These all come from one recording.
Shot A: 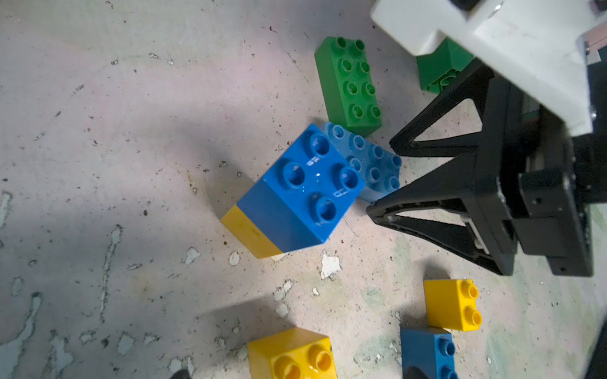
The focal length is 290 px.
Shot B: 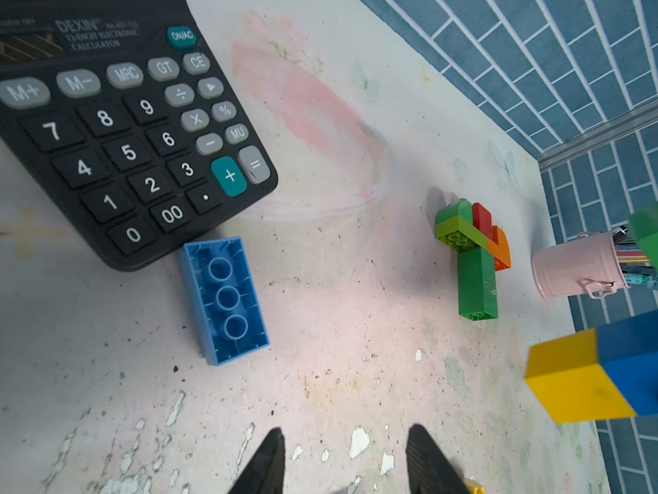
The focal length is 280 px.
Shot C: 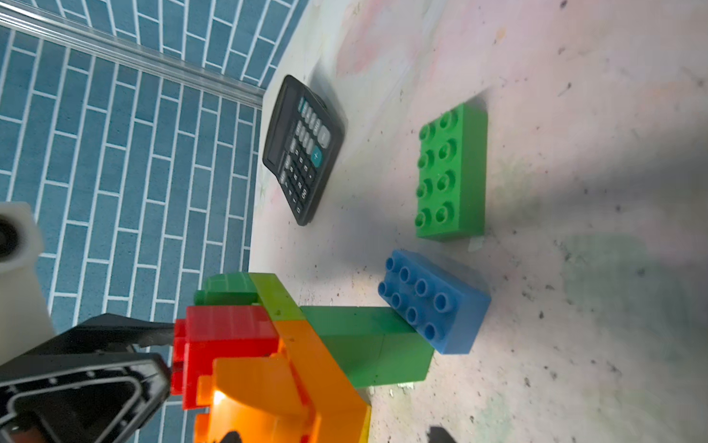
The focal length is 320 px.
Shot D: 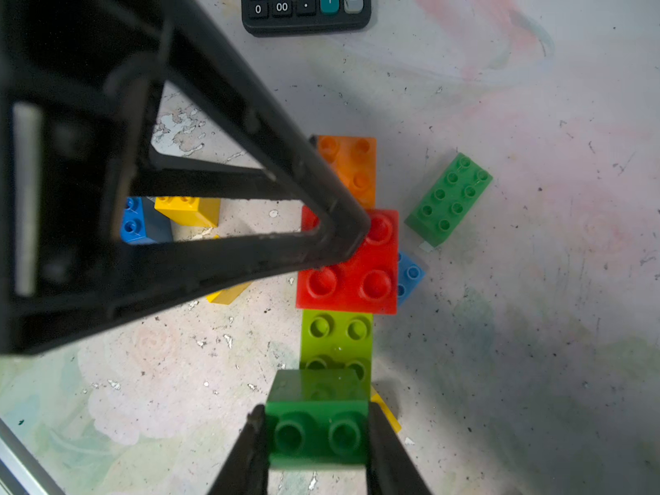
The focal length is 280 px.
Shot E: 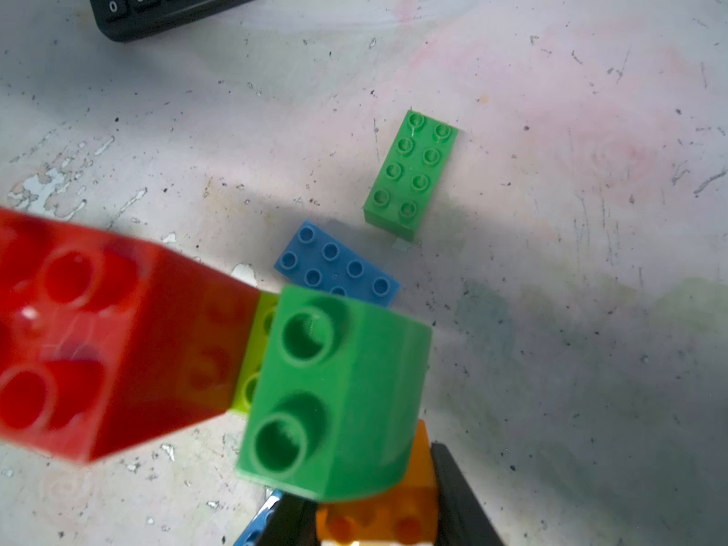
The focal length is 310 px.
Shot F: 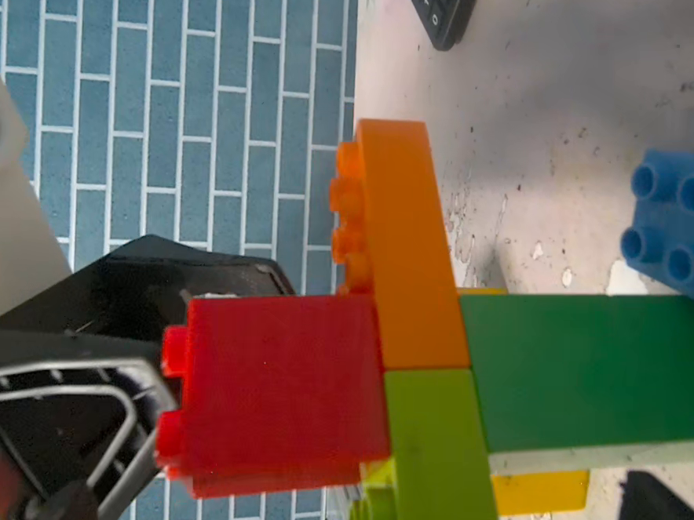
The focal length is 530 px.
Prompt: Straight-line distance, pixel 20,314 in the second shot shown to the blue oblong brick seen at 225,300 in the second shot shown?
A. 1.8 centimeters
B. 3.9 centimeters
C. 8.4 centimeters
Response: C

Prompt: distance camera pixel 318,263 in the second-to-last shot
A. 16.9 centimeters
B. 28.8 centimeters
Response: A

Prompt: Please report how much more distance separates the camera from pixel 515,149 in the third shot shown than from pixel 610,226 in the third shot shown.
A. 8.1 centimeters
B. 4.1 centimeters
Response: B

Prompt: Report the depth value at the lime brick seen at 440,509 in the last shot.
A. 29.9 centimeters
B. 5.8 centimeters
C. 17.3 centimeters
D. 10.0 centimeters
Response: D

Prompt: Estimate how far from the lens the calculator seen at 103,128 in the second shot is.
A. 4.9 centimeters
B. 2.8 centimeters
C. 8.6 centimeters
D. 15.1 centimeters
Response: D

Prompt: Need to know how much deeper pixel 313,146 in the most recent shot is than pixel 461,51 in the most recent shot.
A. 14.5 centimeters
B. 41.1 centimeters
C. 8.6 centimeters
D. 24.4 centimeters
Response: B

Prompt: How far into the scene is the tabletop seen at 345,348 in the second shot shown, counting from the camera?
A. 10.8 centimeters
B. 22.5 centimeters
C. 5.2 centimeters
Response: B

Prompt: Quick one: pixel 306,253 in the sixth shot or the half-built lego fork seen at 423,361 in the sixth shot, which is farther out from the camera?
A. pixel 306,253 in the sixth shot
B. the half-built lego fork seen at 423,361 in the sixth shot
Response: A

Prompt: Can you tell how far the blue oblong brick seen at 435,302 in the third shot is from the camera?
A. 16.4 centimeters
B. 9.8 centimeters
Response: A

